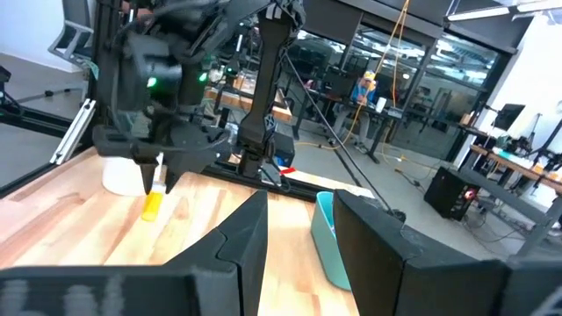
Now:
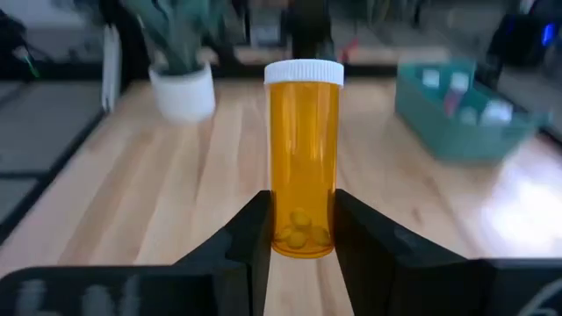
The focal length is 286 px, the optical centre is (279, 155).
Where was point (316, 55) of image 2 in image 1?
[259, 169]
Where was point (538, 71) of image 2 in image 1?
[461, 226]
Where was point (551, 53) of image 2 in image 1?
[473, 214]
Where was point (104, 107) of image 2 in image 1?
[52, 161]
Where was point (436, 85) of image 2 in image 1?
hidden
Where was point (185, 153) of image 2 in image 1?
[109, 223]
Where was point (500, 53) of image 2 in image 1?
[431, 202]
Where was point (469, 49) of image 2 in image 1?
[409, 191]
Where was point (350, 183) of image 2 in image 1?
hidden
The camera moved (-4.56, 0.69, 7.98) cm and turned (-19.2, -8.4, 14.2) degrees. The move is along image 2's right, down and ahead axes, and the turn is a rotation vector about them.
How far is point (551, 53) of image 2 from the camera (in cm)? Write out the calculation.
Match in image 1: (473, 214)
Lens distortion: small
Corrected for the turn = (473, 214) rotated by (19.2, 8.4, -14.2) degrees = (543, 57)
Parallax in x = 543 − 551 = -8 px, too small to triangulate
Estimated depth ≈ 290.5 cm
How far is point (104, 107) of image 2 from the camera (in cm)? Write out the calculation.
Match in image 1: (52, 161)
Lens distortion: small
Corrected for the turn = (52, 161) rotated by (19.2, 8.4, -14.2) degrees = (107, 115)
Parallax in y = 115 − 107 = 8 px, too small to triangulate
Estimated depth ≈ 50.2 cm
